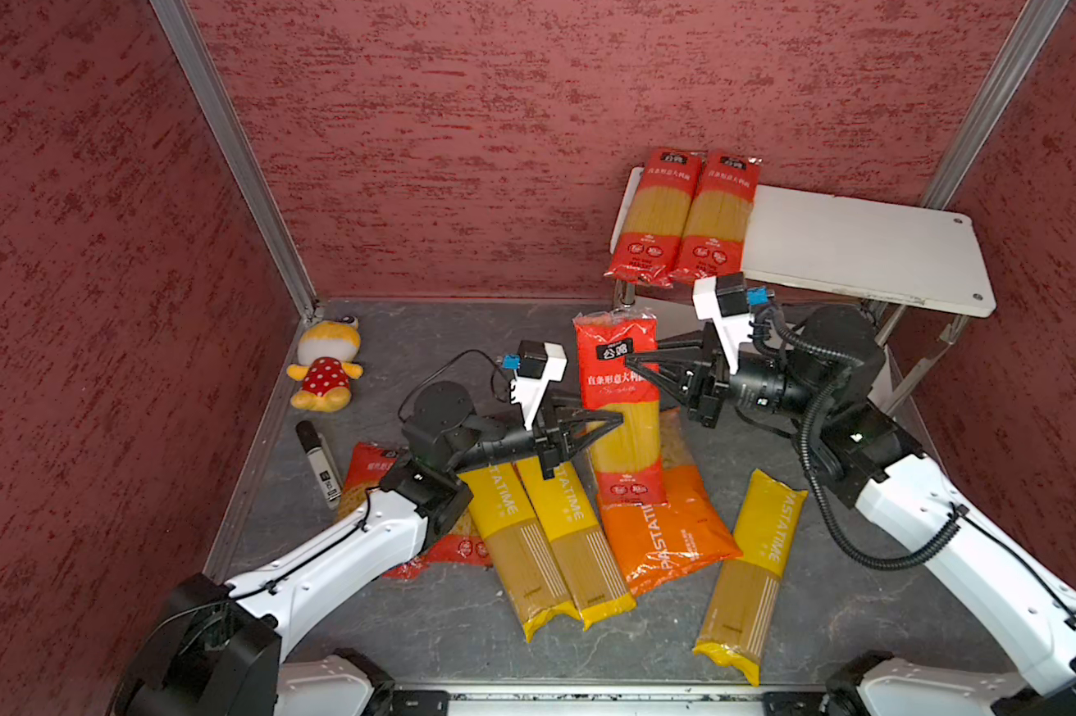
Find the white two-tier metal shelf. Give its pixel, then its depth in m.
(875, 255), 1.327 m
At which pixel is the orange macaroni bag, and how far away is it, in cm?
(684, 532), 88.3 cm
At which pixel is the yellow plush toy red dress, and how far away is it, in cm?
(326, 368), 104.4 cm
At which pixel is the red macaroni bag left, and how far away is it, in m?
(462, 545), 0.870 m
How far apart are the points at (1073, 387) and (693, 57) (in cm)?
68.8
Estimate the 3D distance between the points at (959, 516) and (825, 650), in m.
0.44
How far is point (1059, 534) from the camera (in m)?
0.81
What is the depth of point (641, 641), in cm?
82.2
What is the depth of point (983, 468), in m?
0.96
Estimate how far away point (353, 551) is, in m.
0.52
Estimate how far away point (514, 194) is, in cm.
105.7
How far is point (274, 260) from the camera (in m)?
1.14
